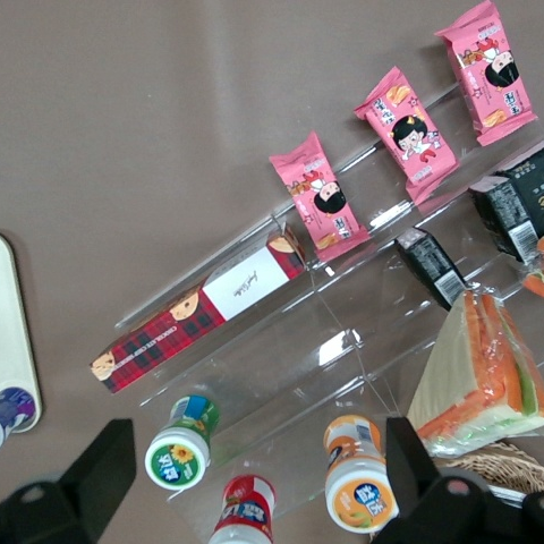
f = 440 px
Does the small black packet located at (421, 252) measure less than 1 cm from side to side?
No

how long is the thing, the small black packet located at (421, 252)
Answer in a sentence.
In real life, the small black packet located at (421, 252) is about 7.4 cm long.

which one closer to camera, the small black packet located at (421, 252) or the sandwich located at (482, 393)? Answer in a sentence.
In the comparison between the small black packet located at (421, 252) and the sandwich located at (482, 393), the closer to the camera is the sandwich.

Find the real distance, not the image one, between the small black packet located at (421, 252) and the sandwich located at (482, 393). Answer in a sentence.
As the crow flies, the small black packet located at (421, 252) to the sandwich located at (482, 393) is 13.0 cm.

